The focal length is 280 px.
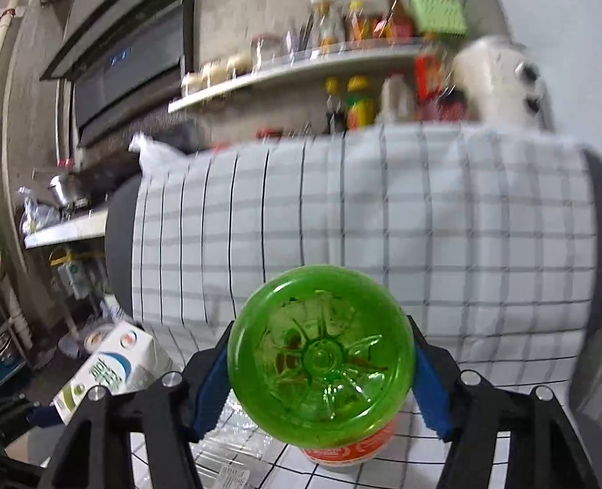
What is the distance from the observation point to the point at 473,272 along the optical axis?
0.258 m

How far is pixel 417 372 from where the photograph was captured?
8.8 centimetres

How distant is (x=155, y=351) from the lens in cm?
16.9

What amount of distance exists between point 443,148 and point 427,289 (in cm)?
16.3

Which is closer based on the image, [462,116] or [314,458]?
[314,458]

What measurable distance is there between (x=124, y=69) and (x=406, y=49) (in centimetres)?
113.7

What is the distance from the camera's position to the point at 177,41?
0.744 m

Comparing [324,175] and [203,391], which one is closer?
[203,391]

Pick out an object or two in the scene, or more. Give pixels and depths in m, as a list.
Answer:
- green plastic bottle (320, 358): 0.096 m
- carton (114, 371): 0.155 m

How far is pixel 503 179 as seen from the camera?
24.4 centimetres

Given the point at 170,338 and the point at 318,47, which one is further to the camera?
the point at 318,47

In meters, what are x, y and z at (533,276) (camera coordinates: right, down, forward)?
(0.260, 0.033, 0.228)

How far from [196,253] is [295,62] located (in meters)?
0.573

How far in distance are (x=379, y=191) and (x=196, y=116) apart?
849 mm

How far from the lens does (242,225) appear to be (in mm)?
335

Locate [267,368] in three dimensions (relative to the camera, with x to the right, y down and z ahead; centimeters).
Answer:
(-1.3, 4.5, 9.4)

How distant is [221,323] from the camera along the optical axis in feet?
1.169

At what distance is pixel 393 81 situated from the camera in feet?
1.894
